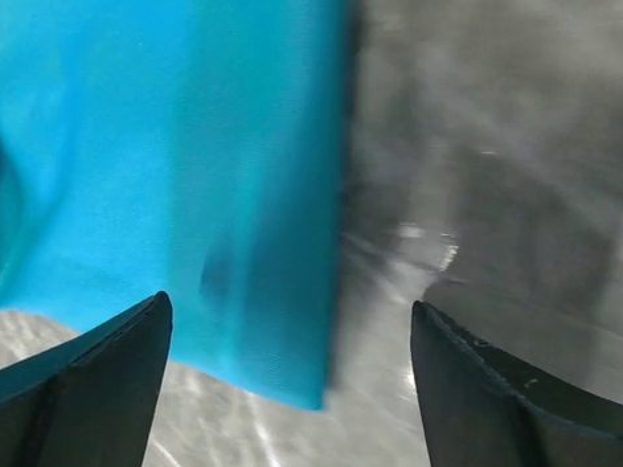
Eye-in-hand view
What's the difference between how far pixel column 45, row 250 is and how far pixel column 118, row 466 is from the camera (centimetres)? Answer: 10.0cm
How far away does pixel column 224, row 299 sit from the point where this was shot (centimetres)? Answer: 17.8cm
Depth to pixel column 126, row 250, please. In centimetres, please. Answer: 19.4cm
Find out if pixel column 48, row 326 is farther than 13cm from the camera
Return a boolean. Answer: true
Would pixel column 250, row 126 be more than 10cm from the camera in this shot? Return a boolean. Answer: true
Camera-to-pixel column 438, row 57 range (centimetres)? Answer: 13.7cm
